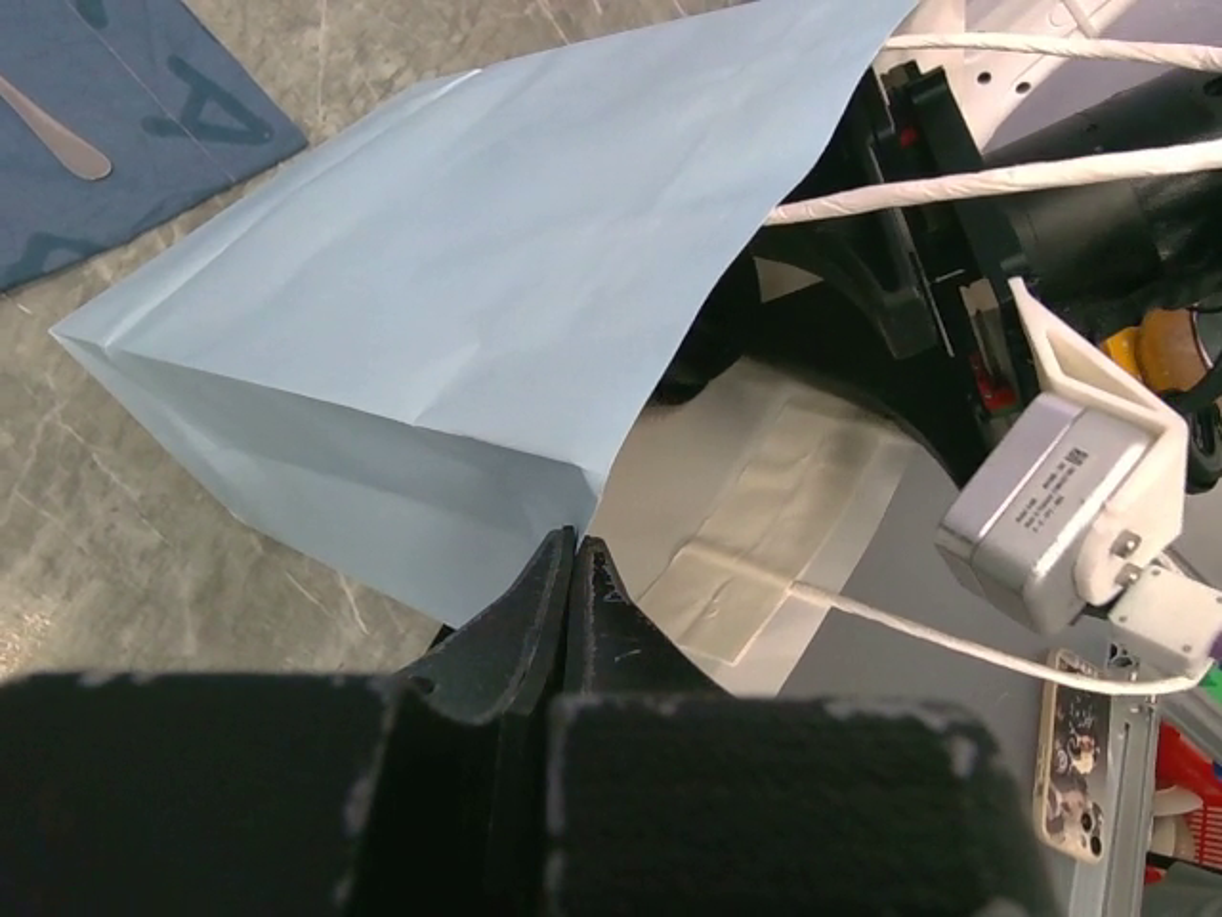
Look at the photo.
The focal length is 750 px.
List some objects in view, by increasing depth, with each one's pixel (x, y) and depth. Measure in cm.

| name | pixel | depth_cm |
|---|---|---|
| dark blue cloth | [178, 121] | 37.8 |
| smartphone | [1070, 814] | 55.5 |

